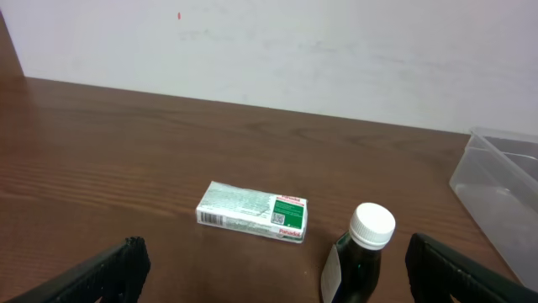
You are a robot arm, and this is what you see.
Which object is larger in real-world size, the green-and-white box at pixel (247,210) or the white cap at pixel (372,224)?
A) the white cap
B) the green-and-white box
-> B
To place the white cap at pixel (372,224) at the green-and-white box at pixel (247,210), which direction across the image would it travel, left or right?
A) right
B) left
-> B
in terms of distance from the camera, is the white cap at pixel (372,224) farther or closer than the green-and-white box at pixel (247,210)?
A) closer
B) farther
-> A
